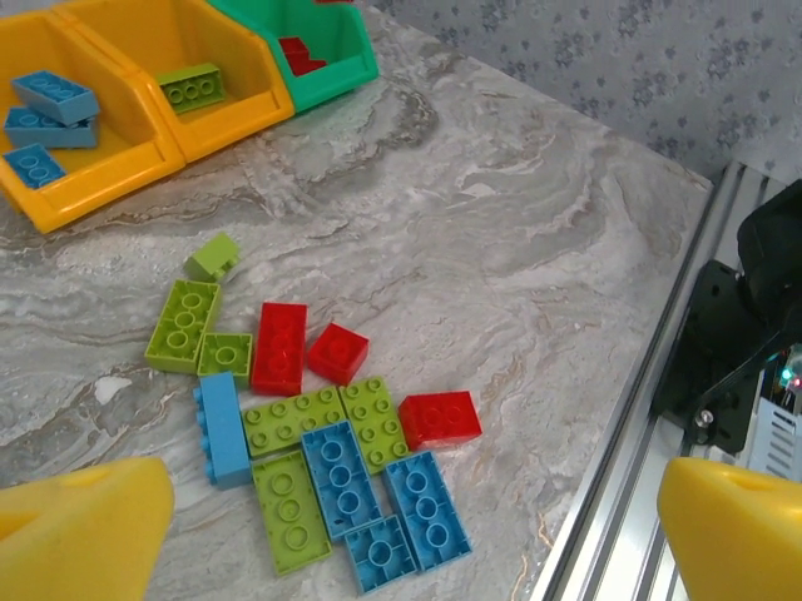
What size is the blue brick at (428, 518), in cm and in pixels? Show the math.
Real size: about 6.1 cm
Edges: (404, 459), (446, 561)
Apparent size = sqrt((446 - 404)^2 + (561 - 459)^2) = 110 px
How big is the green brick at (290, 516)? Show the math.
Real size: about 6.3 cm
Edges: (273, 460), (305, 565)
Apparent size = sqrt((305 - 273)^2 + (565 - 460)^2) = 110 px
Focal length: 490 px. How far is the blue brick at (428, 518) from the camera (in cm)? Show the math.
Depth = focal length * real size / apparent size = 490 * 6.1 / 110 = 27.2 cm
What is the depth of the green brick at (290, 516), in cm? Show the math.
Depth = focal length * real size / apparent size = 490 * 6.3 / 110 = 28.1 cm
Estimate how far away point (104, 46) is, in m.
0.401
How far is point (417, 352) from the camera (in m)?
0.377
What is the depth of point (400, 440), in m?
0.324
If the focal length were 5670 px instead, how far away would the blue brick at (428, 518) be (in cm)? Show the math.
Depth = focal length * real size / apparent size = 5670 * 6.1 / 110 = 314.4 cm
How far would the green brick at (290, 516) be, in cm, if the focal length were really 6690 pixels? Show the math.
Depth = focal length * real size / apparent size = 6690 * 6.3 / 110 = 383.2 cm
